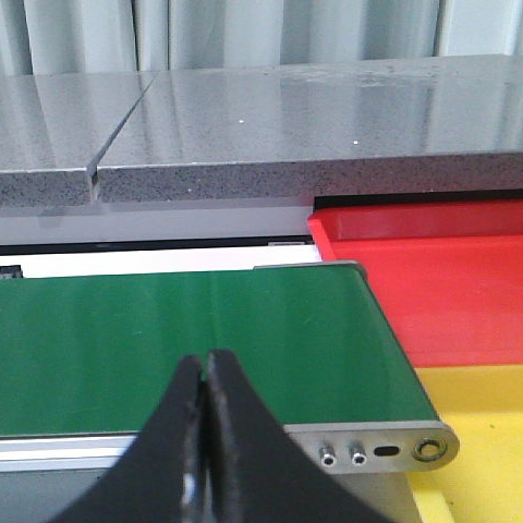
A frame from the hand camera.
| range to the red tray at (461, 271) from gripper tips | 0.448 m |
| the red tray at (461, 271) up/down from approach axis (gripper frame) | down 0.123 m |
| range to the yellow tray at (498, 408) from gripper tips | 0.295 m |
